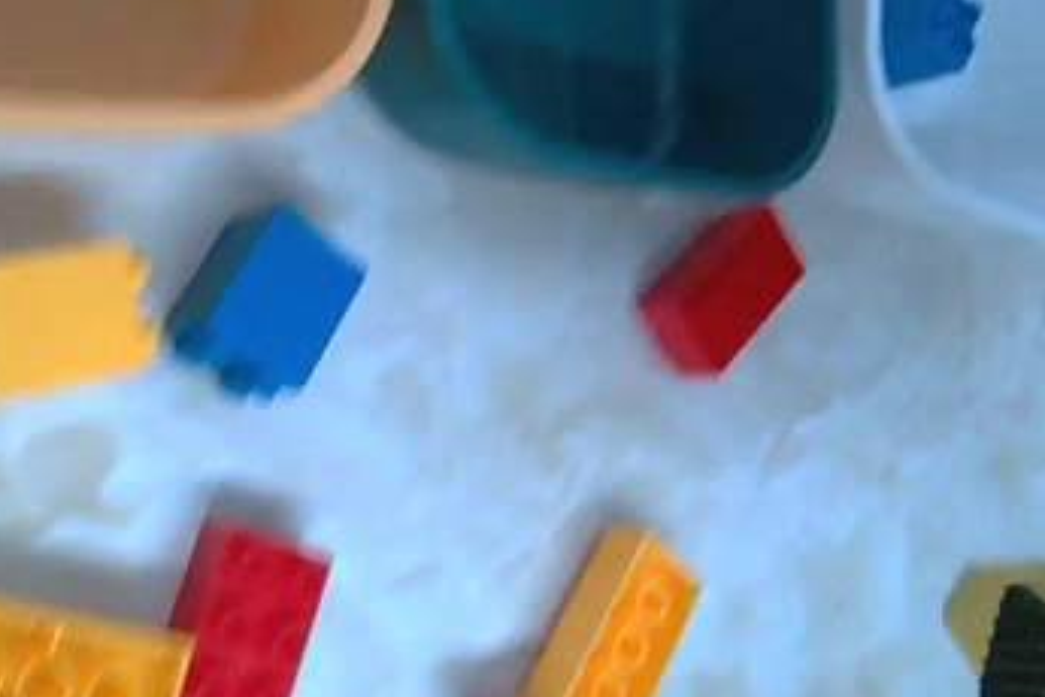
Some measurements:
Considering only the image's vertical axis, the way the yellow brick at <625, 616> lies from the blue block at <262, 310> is down.
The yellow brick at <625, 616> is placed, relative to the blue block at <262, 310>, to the right in this shot.
